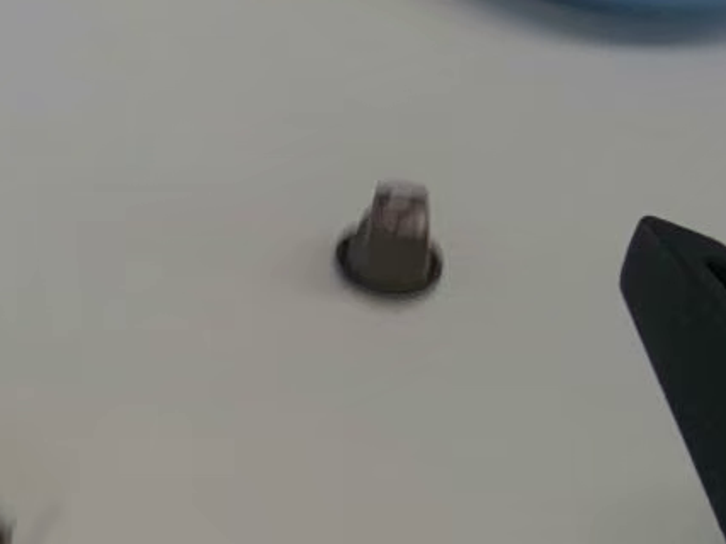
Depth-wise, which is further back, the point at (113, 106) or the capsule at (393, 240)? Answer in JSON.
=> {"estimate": "point at (113, 106)"}
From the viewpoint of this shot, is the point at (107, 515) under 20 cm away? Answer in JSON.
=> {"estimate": false}
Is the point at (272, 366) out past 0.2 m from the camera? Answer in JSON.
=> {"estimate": true}
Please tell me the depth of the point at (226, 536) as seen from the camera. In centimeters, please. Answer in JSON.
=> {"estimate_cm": 29.3}
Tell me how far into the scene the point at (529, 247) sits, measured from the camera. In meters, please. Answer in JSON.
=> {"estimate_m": 0.385}
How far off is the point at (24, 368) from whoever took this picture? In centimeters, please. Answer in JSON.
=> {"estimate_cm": 31.8}
